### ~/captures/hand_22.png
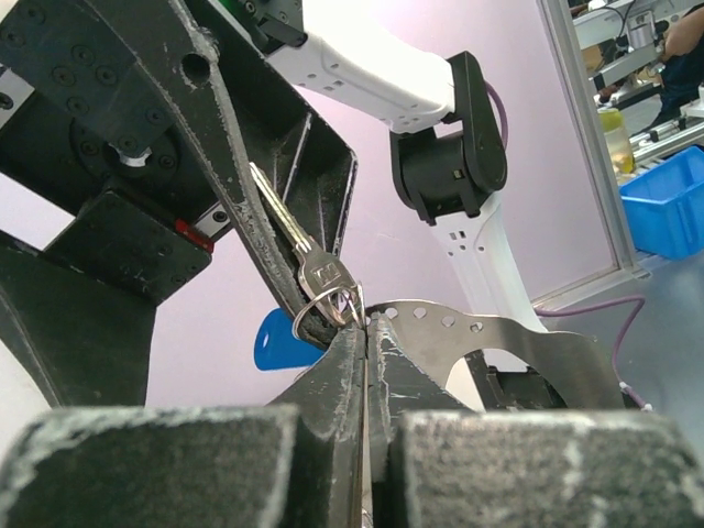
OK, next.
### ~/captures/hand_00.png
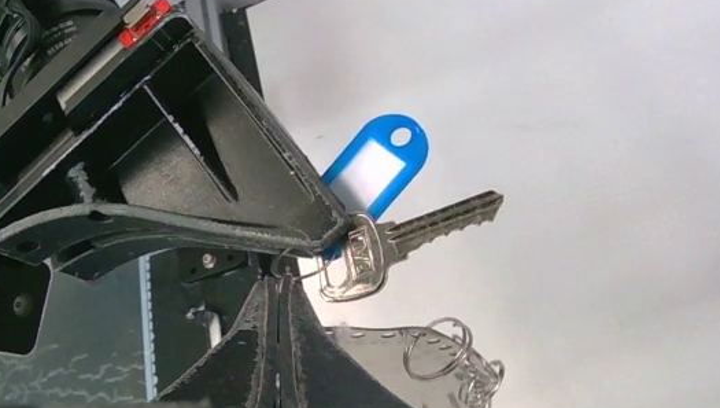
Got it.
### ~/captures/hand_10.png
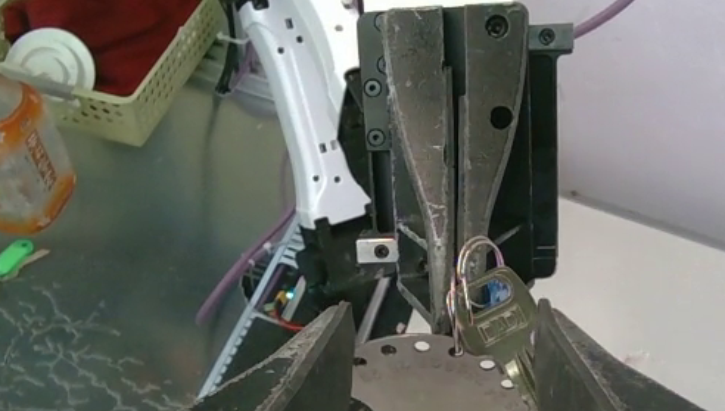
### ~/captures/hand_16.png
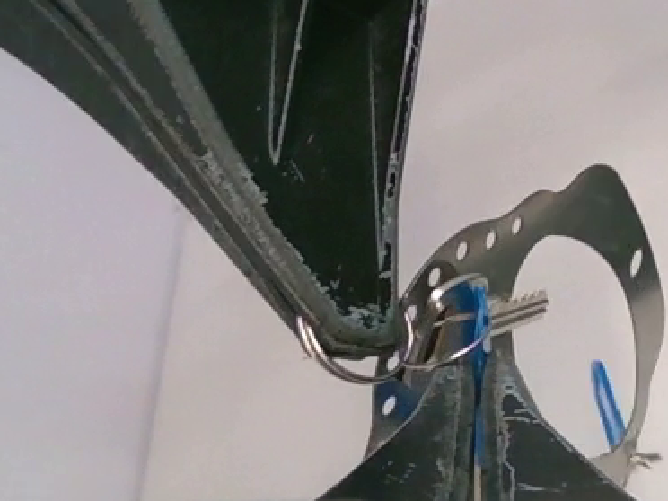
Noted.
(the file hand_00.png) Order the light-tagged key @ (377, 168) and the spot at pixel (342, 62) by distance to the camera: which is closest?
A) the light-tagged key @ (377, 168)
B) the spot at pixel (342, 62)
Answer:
A
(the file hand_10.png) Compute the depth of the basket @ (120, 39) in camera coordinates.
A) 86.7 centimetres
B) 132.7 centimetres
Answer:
A
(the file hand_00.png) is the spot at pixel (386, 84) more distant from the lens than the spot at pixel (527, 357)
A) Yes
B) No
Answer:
A
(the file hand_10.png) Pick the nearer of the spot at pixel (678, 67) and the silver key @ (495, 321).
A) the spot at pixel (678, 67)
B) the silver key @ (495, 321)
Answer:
B
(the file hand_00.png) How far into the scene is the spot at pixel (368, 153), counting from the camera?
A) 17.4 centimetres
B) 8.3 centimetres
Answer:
A
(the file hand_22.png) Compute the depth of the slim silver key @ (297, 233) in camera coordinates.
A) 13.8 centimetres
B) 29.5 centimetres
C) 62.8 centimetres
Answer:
A
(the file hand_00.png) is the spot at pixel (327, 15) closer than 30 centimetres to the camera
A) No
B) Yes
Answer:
A
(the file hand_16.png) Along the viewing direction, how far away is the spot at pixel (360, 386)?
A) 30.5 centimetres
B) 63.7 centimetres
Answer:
B
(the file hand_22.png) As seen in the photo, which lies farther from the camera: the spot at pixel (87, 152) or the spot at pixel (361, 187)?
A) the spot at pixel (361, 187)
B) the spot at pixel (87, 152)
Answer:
A
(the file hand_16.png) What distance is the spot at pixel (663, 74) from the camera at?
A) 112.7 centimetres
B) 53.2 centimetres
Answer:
B
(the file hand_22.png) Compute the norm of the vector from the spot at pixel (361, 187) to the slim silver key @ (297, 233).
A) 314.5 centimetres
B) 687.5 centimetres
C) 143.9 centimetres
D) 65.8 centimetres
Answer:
D
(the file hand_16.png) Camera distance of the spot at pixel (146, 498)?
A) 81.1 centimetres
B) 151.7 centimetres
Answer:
A
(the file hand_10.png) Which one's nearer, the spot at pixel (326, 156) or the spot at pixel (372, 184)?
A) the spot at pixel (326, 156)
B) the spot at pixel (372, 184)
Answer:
B
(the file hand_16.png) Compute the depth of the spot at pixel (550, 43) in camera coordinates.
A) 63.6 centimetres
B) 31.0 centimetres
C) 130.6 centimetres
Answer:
A
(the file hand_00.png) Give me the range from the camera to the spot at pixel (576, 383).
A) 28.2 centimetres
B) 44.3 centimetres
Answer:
B
